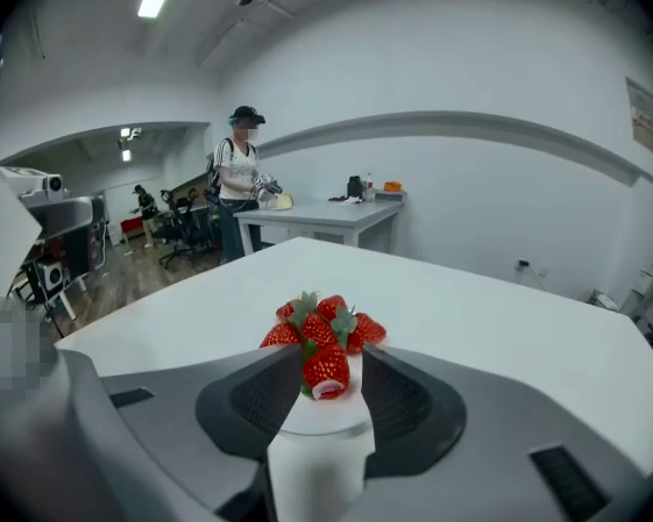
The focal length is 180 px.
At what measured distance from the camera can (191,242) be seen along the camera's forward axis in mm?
2178

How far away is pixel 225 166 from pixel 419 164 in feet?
5.116

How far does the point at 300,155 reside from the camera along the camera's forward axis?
183.8 centimetres

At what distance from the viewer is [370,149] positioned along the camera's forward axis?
1437 millimetres

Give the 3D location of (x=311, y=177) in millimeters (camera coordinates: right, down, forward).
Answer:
(-174, -960, 1885)

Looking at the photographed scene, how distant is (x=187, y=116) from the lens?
69.54 inches

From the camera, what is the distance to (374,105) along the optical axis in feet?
3.867

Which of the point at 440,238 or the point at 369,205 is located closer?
the point at 369,205

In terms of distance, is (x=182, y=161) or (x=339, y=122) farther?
(x=182, y=161)

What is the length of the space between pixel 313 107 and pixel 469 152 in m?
1.523

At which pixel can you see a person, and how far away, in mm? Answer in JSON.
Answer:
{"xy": [238, 180], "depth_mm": 1184}

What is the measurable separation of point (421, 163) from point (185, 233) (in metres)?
2.978

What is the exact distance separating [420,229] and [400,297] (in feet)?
4.906

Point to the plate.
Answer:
(321, 417)

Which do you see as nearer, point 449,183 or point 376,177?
point 449,183

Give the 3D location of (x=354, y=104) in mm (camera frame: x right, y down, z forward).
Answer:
(253, -1419, 1252)

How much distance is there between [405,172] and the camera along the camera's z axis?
1366 mm

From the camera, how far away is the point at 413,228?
152.7 centimetres

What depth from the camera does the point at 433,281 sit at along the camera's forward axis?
0.916ft
